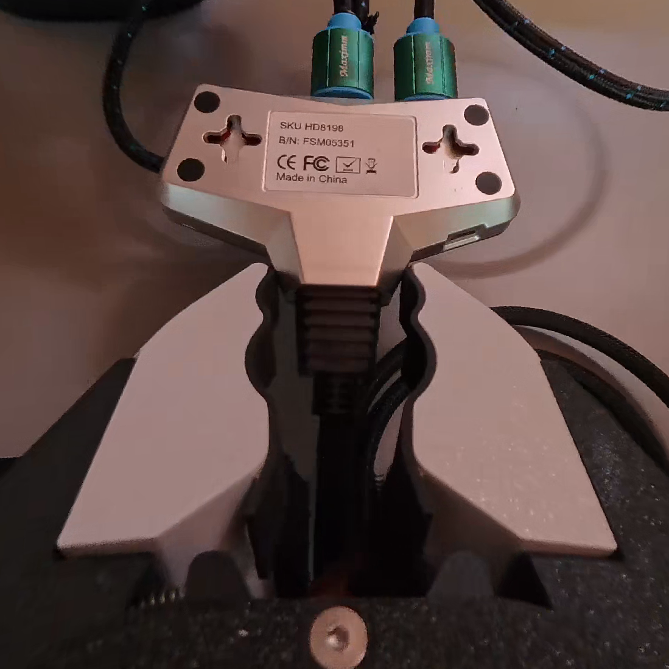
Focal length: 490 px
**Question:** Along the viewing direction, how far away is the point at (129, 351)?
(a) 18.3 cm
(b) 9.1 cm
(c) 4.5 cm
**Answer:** (a) 18.3 cm

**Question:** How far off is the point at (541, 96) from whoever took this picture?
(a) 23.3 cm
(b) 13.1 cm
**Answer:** (a) 23.3 cm

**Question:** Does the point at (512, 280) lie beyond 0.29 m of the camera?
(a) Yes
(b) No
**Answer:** (b) No

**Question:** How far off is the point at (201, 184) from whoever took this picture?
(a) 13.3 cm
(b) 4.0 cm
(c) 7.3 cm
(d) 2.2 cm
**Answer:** (a) 13.3 cm

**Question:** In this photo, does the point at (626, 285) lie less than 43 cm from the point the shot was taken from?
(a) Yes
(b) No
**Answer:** (a) Yes

